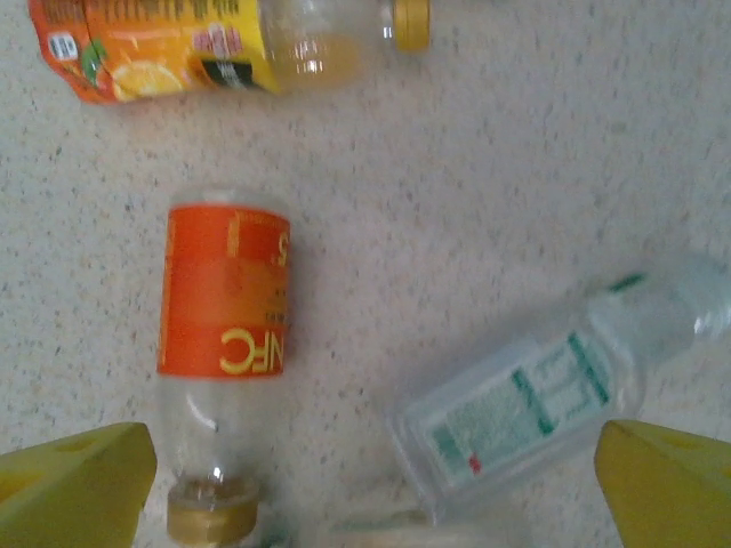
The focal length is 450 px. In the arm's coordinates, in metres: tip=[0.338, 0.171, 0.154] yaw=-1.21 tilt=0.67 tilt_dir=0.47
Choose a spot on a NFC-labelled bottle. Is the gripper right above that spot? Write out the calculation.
NFC-labelled bottle: at (224, 288)
Going straight down, the gripper lands at: (392, 411)
Gap right in the picture ≈ -0.070 m
Gap up in the picture ≈ 0.051 m
Picture right, in the arm's axes = (cos(yaw), sin(yaw)) = (cos(-1.21), sin(-1.21)) = (0.353, -0.936)
Picture up, in the arm's axes = (-sin(yaw), cos(yaw)) = (0.936, 0.353)
Move = gap right · picture right + gap up · picture up = -0.070 · (0.353, -0.936) + 0.051 · (0.936, 0.353) = (0.023, 0.084) m
Goal = tip + move = (0.338, 0.171) + (0.023, 0.084) = (0.361, 0.255) m
Length of the move = √(0.023² + 0.084²) = 0.087 m
Lined up (within 0.02 m)? 0.087 ≥ 0.02, so no
